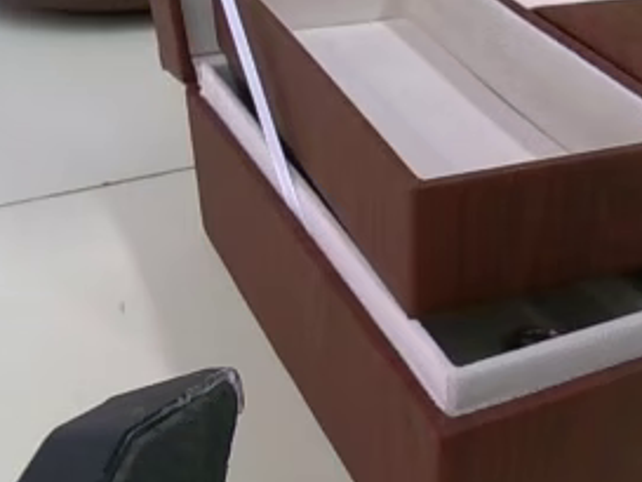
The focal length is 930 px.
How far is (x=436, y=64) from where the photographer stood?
0.284 metres

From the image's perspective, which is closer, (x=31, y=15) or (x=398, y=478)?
(x=398, y=478)

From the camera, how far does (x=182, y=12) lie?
293 millimetres

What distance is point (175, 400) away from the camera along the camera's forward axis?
0.088m

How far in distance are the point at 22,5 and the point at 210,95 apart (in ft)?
0.836

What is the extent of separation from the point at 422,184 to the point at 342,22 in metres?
0.160

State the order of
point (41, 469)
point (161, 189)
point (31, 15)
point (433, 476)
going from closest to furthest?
point (41, 469) → point (433, 476) → point (161, 189) → point (31, 15)

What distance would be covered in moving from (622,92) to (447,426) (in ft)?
0.302

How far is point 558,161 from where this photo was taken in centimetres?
16.5

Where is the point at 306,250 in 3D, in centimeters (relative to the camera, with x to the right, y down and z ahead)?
(-0.3, 0.2, 21.2)

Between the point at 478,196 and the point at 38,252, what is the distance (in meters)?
0.190

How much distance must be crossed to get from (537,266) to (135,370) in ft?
0.419

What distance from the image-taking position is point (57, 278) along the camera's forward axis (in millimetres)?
300

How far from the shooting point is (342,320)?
0.196 meters

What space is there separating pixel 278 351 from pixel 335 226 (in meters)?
0.065

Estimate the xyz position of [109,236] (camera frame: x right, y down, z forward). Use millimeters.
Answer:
(-67, -1, 320)

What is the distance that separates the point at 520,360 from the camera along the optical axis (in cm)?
16.1

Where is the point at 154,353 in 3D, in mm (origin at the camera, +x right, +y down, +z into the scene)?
(-45, 31, 266)

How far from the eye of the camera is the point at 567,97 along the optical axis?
226 mm

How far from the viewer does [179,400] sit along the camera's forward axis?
88 mm

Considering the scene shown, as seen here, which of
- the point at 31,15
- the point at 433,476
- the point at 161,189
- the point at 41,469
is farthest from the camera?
the point at 31,15
